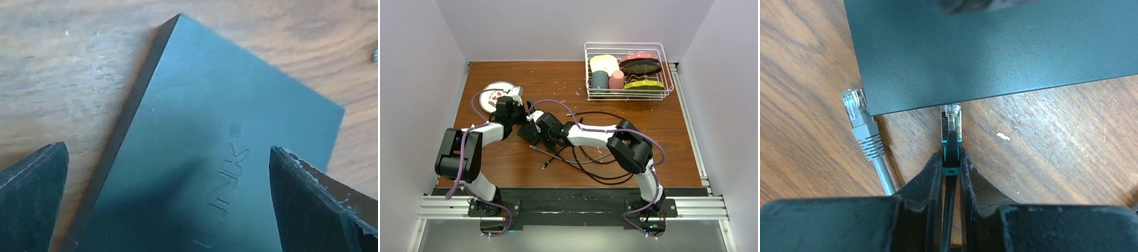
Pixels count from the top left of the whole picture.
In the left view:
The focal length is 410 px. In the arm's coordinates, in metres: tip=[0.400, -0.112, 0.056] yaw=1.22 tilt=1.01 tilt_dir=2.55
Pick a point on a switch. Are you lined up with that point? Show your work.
Switch: at (204, 189)
Going straight down, the gripper lands at: (154, 153)
Error right in the picture ≈ 0.023 m
Error up in the picture ≈ -0.016 m
Picture right, in the arm's axes = (cos(yaw), sin(yaw)) = (cos(1.22), sin(1.22)) = (0.344, 0.939)
Picture up, in the arm's axes = (-sin(yaw), cos(yaw)) = (-0.939, 0.344)
Move = error right * picture right + error up * picture up = 0.023 * (0.344, 0.939) + (-0.016) * (-0.939, 0.344) = (0.023, 0.016) m
Goal = tip + move = (0.400, -0.112) + (0.023, 0.016) = (0.423, -0.096) m
Distance to move = sqrt(0.023^2 + 0.016^2) = 0.028 m
Lined up (within 0.02 m)? 0.028 >= 0.02, so no
